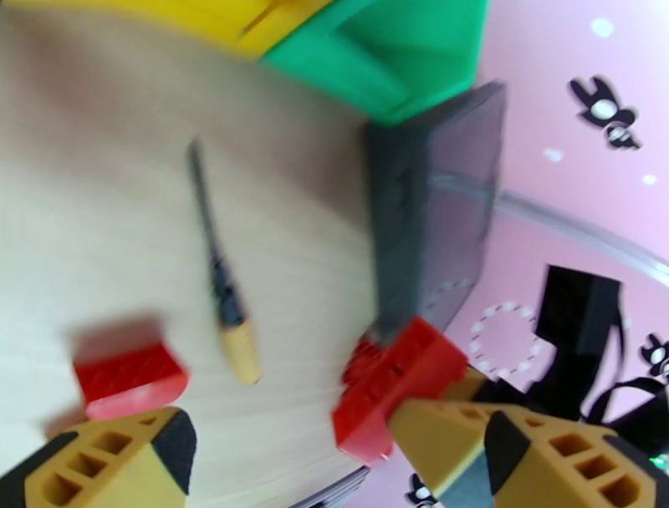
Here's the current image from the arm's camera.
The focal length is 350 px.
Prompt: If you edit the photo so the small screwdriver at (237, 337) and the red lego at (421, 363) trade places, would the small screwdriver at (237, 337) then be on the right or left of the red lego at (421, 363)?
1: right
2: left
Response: 1

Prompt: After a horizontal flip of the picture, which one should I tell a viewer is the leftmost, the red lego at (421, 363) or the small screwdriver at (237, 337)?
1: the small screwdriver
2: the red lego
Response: 2

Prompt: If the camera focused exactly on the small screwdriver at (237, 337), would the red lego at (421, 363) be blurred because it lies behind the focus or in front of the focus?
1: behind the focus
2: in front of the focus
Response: 2

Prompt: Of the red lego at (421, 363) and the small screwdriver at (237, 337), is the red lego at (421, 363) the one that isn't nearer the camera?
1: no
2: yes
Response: 1

